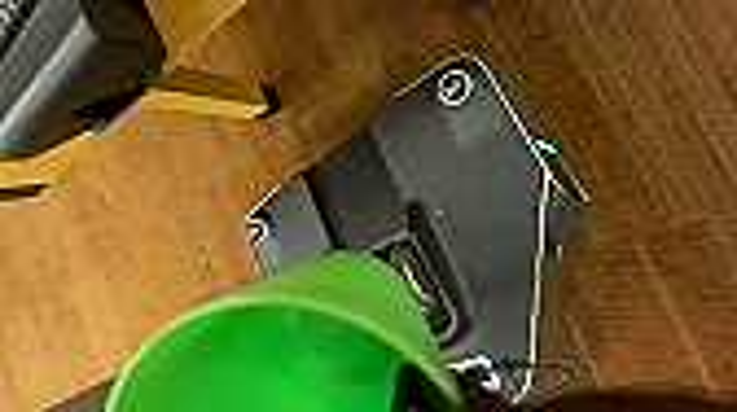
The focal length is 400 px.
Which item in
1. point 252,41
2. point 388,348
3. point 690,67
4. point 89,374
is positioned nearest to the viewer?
point 388,348

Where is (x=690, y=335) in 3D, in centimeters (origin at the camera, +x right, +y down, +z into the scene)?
(61.7, 24.8, 75.5)

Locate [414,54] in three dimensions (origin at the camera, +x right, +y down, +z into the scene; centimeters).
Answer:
(11.4, -37.0, 96.7)

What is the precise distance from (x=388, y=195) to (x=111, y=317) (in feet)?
5.880

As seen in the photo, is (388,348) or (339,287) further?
(388,348)

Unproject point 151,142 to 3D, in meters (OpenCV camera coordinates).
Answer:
(-0.854, -0.252, 1.566)

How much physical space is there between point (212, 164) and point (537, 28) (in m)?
1.084

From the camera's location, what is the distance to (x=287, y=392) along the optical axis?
0.164 meters

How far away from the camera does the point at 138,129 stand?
1601 mm

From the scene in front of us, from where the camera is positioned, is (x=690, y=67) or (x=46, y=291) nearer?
(x=690, y=67)

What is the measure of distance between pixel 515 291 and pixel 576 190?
19.2cm

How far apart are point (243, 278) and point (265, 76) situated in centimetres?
68.0

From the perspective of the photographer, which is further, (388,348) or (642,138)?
(642,138)

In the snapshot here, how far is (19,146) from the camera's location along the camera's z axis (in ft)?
1.255

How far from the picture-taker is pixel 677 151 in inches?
29.00

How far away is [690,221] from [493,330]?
0.451m

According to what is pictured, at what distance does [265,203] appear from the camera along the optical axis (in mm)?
904

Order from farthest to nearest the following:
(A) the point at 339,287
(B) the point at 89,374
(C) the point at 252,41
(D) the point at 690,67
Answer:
(B) the point at 89,374, (C) the point at 252,41, (D) the point at 690,67, (A) the point at 339,287

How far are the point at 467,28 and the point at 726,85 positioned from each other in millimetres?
489

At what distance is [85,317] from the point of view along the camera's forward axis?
2.027m

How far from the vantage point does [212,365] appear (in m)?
0.145

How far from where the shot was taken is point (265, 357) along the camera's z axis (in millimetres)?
161

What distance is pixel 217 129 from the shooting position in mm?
1359
